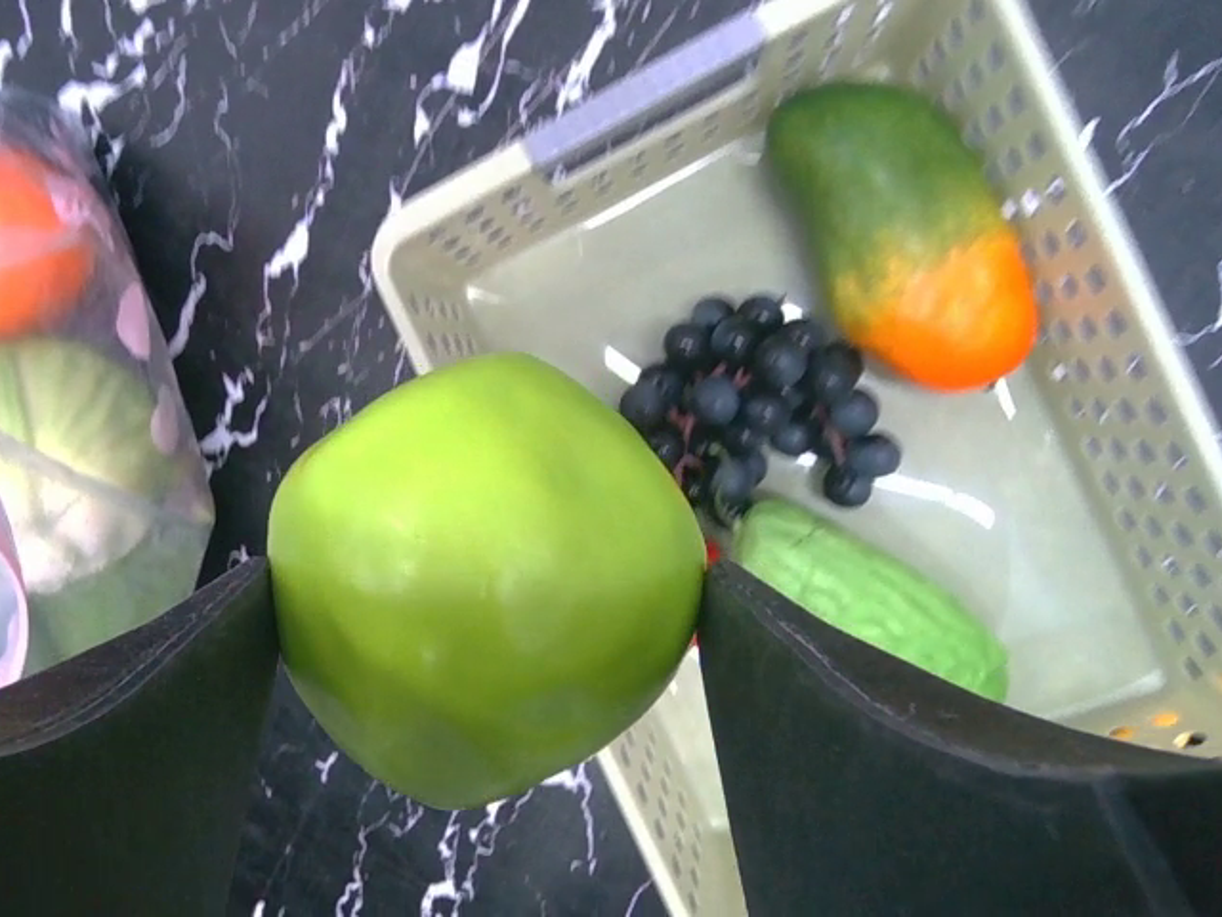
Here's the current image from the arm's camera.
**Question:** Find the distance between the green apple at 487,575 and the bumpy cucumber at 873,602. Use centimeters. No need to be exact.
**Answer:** 22 cm

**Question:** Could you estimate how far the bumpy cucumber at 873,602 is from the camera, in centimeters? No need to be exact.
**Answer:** I'd say 29 cm.

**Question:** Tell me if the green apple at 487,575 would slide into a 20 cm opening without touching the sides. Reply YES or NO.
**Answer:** YES

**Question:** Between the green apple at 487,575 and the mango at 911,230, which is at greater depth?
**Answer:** The mango is more distant.

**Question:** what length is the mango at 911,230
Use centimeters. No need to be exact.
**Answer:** About 11 cm, I think.

